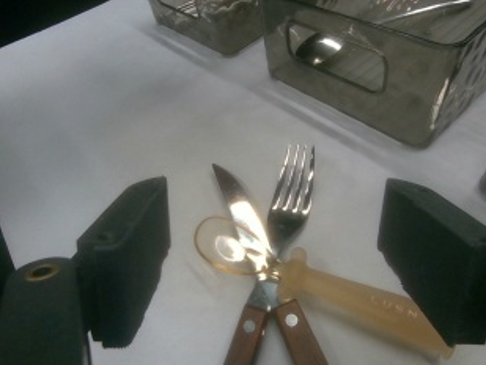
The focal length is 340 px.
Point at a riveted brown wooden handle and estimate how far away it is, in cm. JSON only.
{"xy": [302, 345], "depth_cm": 15.3}
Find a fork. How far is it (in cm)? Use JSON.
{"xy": [291, 200], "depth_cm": 21.6}
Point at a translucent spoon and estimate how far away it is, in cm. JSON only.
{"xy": [386, 312], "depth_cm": 15.1}
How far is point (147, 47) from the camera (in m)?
0.382
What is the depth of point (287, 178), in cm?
23.0
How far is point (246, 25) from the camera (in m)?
0.330
